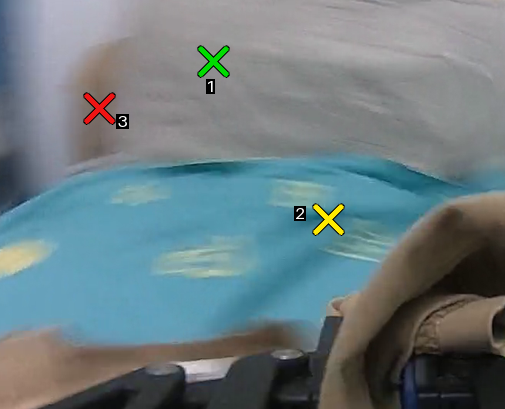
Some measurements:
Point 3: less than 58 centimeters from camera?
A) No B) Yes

A

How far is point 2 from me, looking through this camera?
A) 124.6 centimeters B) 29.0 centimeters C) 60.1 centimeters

C

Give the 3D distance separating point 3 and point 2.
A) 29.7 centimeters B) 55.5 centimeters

B

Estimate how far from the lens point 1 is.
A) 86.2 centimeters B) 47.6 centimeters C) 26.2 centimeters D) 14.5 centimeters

A

